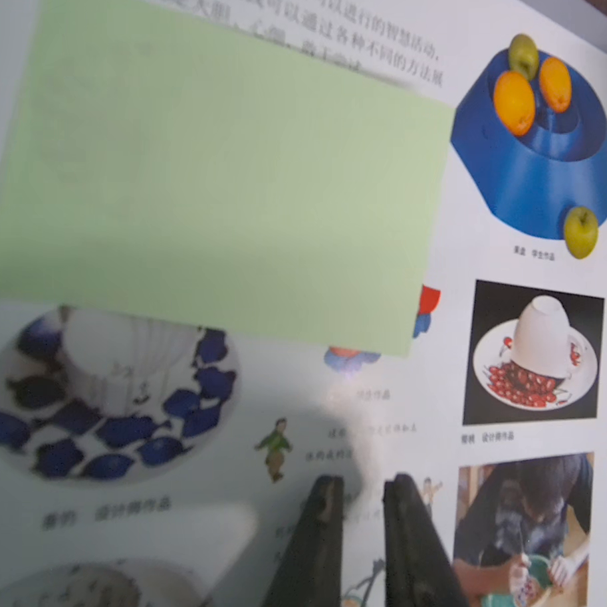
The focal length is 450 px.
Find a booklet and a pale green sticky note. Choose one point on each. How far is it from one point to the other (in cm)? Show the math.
Booklet: pixel (90, 459), depth ≈ 7.4 cm
Pale green sticky note: pixel (223, 176), depth ≈ 8.5 cm
Difference in the image plane ≈ 4.9 cm
Depth difference = 8.5 - 7.4 = 1.1 cm
Total distance = √(difference in the image plane² + depth difference²) = √(4.9² + 1.1²) = 5.0 cm
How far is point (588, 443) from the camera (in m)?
0.15
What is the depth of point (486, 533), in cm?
12.2
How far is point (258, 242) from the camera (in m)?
0.09
